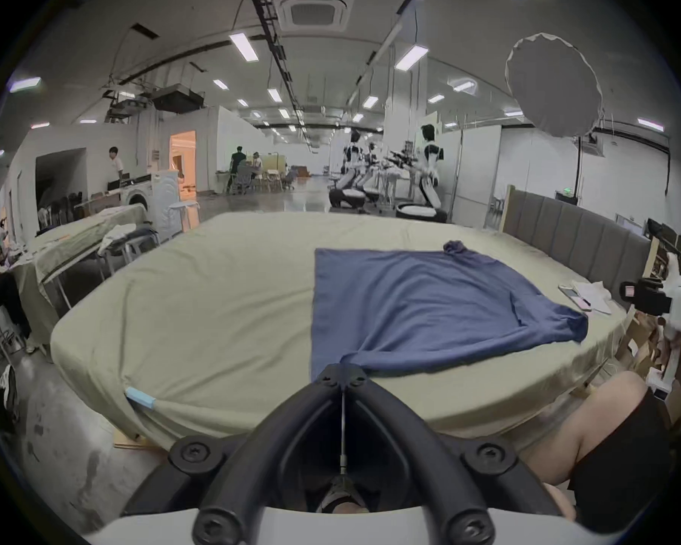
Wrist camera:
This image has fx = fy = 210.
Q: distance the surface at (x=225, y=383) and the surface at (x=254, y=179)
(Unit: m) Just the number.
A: 7.648
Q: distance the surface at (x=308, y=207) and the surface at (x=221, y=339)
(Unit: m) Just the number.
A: 4.192
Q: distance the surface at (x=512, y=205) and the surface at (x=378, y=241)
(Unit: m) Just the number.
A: 1.264
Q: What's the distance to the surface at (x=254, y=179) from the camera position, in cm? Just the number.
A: 651.5
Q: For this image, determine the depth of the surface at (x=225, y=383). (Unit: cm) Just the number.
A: 21.4
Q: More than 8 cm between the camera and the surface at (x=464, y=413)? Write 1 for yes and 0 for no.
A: 1
